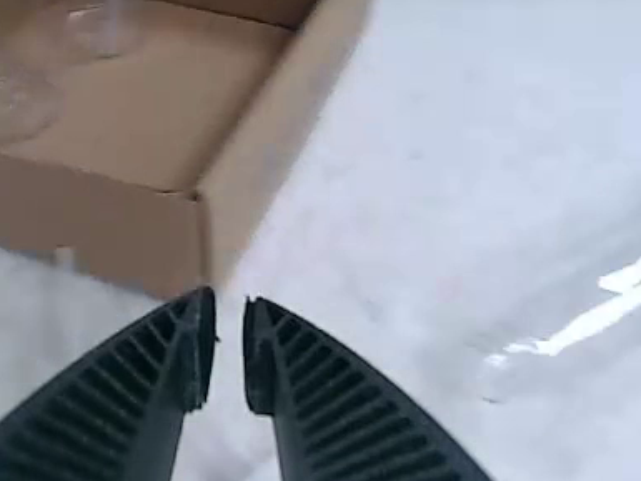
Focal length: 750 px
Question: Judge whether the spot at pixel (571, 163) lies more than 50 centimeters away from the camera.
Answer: No.

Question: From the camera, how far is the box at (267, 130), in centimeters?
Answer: 26 centimeters.

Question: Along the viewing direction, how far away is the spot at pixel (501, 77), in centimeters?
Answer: 35 centimeters.

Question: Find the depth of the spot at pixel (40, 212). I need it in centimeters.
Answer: 24 centimeters.

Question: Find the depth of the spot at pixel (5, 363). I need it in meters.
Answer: 0.24 meters.

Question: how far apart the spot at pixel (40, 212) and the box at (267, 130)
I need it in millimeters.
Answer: 82 millimeters.

